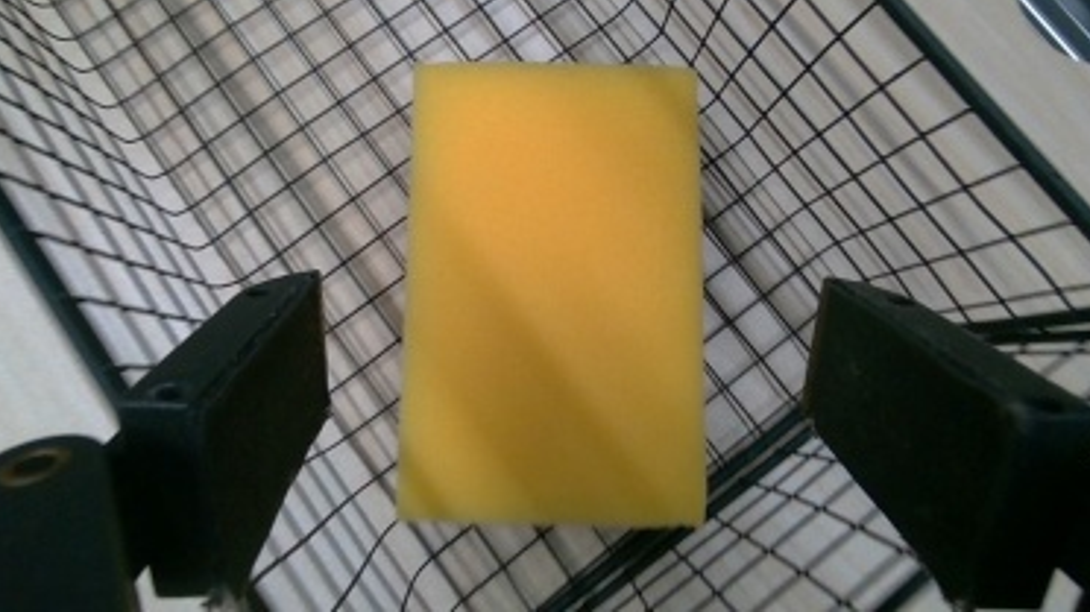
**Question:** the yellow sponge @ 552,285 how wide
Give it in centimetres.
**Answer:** 7

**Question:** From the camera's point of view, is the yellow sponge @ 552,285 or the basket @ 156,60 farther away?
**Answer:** basket

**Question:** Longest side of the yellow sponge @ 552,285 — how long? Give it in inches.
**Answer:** 4

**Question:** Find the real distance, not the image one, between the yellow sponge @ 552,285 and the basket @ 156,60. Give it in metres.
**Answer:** 0.14

